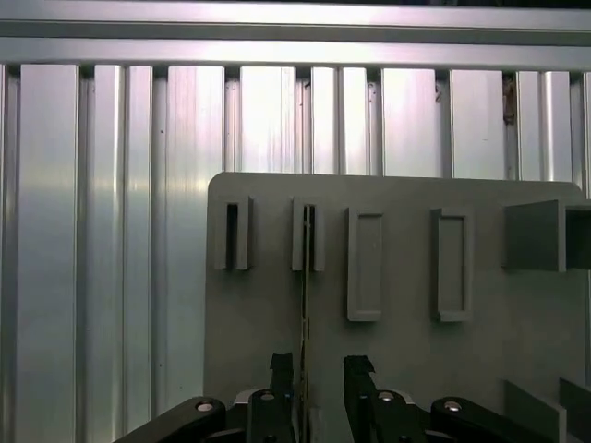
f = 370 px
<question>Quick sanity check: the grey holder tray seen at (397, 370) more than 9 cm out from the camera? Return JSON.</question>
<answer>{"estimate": true}</answer>
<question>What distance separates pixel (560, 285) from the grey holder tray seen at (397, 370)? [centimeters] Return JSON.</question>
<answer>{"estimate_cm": 10.2}</answer>
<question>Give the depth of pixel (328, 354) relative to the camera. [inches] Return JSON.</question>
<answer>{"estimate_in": 7.5}</answer>
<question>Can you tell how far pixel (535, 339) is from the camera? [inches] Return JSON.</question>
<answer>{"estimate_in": 7.7}</answer>
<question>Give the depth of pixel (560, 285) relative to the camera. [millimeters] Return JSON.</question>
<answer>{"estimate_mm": 199}</answer>
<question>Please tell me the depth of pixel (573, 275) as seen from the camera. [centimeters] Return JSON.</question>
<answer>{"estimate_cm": 19.9}</answer>
